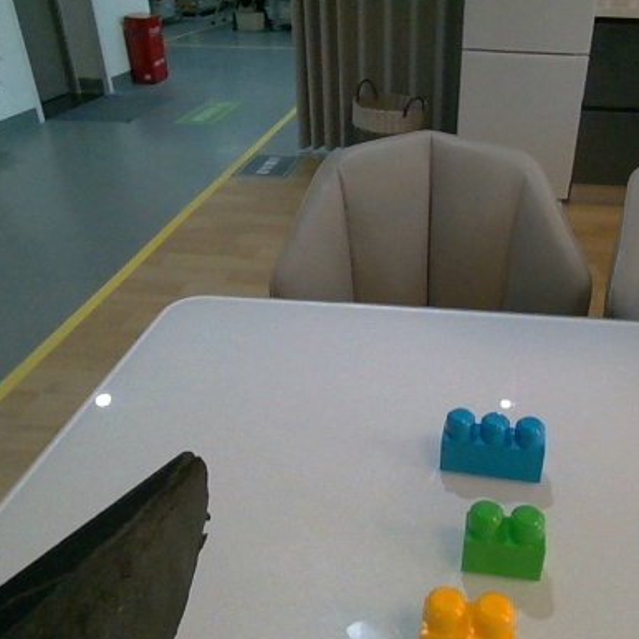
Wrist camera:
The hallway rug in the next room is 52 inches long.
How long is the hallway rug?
52 inches
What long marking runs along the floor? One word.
Stripe
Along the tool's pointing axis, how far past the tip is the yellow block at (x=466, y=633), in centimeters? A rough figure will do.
~20 cm.
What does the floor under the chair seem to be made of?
It seems to be made of wood.
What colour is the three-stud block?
Blue
